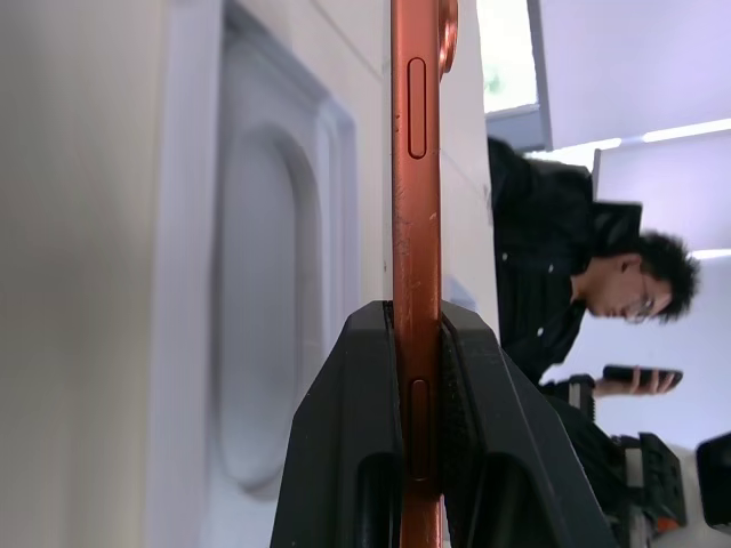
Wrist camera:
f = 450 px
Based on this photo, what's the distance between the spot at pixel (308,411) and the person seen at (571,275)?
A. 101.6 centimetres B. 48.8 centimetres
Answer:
A
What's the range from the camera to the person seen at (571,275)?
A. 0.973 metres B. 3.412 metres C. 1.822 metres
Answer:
A
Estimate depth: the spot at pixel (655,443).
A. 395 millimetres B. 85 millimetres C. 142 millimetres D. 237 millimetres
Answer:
D
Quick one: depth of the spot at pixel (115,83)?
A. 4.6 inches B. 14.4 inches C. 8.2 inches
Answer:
A
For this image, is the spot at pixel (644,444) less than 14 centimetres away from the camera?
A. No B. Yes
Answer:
A
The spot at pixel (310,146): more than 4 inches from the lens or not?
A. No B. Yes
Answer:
B
